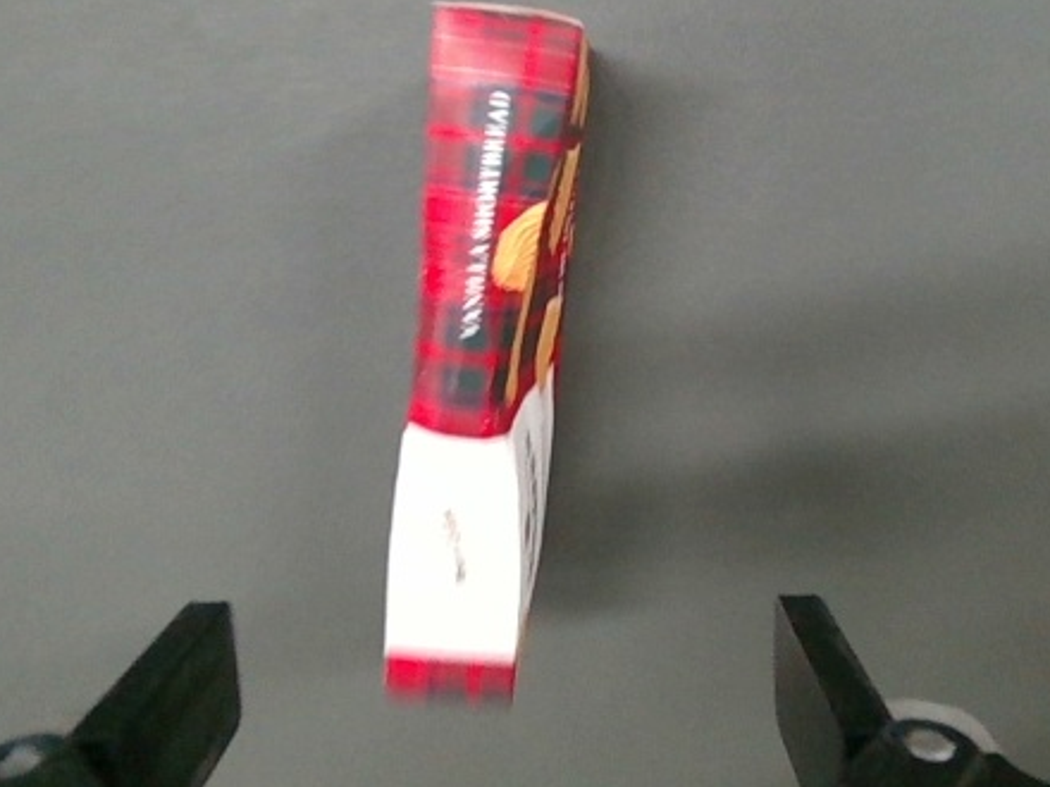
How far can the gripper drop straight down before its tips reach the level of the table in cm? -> 21.0 centimetres.
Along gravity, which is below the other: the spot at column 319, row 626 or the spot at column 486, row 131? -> The spot at column 319, row 626.
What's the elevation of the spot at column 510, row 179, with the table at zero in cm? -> 10.5 centimetres.
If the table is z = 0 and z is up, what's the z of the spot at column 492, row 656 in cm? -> 10.0 centimetres.
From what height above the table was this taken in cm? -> 36.1 centimetres.
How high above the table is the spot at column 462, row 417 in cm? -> 10.3 centimetres.
